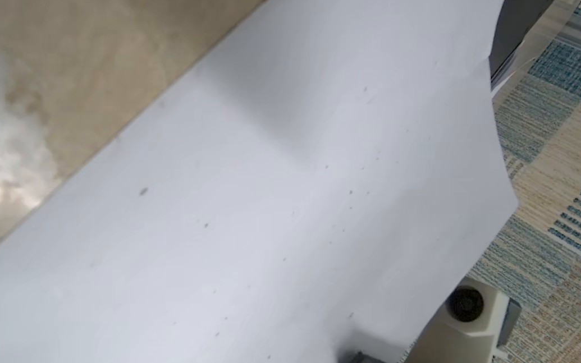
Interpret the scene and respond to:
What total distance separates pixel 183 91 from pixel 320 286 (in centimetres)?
10.1

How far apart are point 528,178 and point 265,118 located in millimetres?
828

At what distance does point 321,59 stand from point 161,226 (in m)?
0.050

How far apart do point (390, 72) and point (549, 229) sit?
0.788 metres

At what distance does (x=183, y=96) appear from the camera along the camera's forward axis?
2.58 inches

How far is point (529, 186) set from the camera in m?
0.789

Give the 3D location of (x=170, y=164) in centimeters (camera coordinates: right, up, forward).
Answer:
(-2.3, 0.3, 6.8)

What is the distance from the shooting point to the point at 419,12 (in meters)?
0.112

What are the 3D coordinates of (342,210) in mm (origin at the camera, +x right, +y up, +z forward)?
(16, -10, 134)

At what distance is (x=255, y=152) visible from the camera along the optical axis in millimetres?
86

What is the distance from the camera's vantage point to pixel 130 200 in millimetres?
64

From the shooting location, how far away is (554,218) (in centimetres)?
77.0

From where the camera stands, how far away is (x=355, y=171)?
0.129 meters

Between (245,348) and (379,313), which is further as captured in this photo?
(379,313)

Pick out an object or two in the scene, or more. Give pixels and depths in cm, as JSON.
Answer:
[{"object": "paper", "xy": [224, 240], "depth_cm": 9.2}]

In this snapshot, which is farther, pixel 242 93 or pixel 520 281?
pixel 520 281

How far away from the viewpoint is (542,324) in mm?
747

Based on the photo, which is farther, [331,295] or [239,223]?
[331,295]
